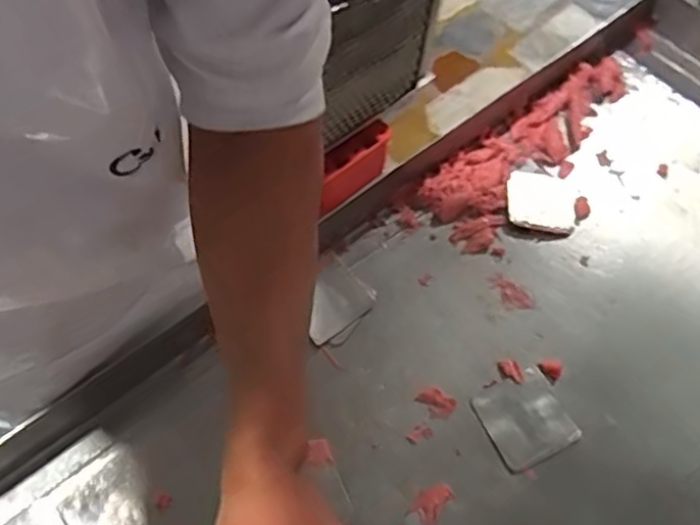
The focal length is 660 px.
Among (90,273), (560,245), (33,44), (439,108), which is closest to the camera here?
(33,44)

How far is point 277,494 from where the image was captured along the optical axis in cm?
40.9

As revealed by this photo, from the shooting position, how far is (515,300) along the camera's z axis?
0.745 metres

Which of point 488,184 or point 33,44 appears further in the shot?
point 488,184

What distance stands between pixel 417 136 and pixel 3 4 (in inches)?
70.70

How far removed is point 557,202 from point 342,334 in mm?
320

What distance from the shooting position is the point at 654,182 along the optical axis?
84.8cm

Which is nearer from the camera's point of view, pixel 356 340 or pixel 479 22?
pixel 356 340

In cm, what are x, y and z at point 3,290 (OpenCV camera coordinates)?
(-18.4, 1.5, 35.2)

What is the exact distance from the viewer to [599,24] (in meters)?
2.074

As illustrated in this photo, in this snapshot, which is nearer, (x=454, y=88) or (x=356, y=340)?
(x=356, y=340)

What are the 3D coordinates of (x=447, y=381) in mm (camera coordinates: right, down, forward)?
(102, 125, 696)

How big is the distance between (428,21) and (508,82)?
0.684m

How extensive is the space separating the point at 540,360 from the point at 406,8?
0.917 m

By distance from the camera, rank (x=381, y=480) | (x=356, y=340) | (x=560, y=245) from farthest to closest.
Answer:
(x=560, y=245) > (x=356, y=340) > (x=381, y=480)

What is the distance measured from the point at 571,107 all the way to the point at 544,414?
1.416 ft

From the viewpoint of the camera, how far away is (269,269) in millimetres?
423

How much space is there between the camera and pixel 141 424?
66.5 centimetres

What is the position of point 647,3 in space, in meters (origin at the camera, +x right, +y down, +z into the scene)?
(0.426, -0.371, 0.950)

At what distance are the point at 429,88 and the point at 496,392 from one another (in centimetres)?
146.6

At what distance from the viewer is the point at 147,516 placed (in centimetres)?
62.6

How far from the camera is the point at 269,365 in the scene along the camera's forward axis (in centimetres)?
42.5

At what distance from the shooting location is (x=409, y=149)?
2.001 metres
